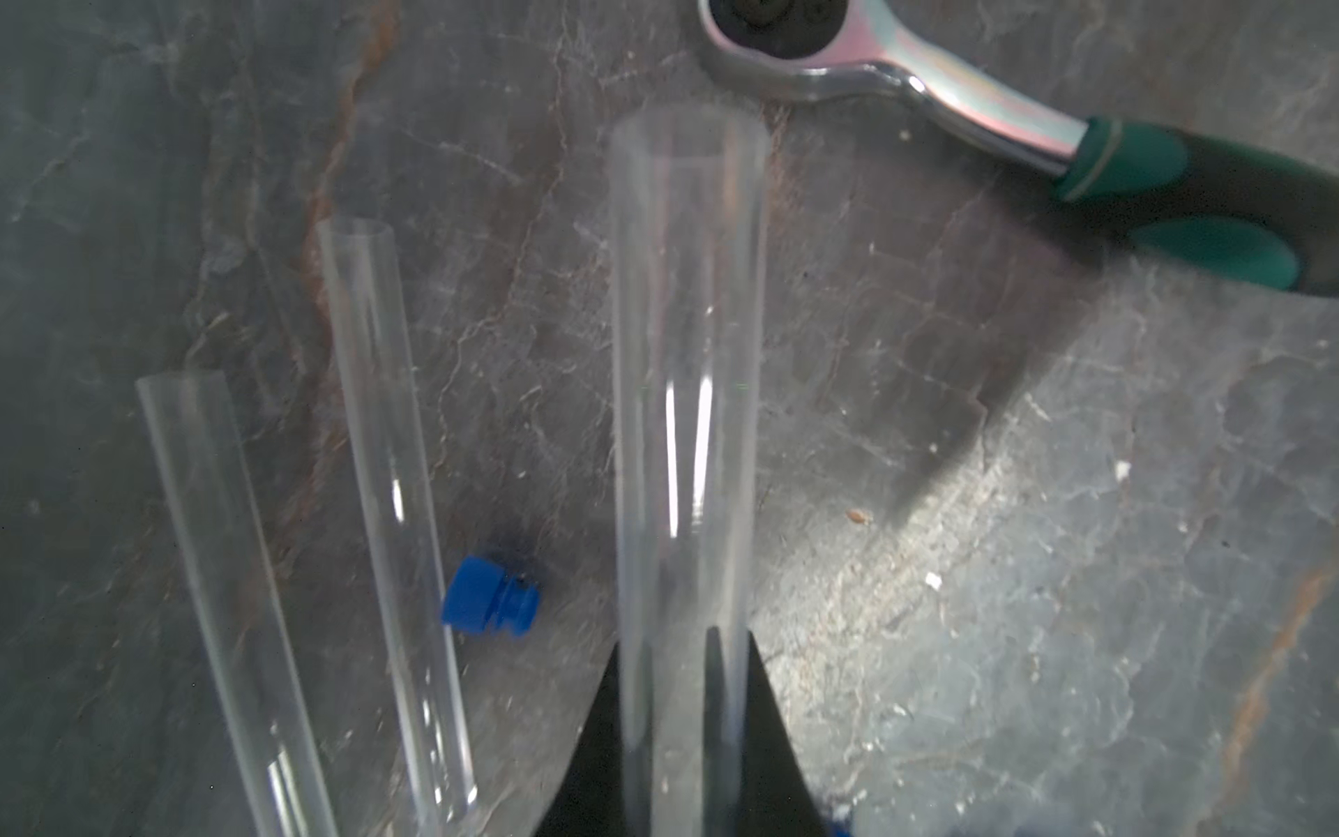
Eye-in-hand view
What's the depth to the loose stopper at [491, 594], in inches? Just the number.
4.4
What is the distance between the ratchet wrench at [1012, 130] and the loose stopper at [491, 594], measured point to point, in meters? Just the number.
0.156
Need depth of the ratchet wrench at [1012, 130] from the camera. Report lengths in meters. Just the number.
0.104
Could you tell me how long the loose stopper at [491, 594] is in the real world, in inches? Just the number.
0.9
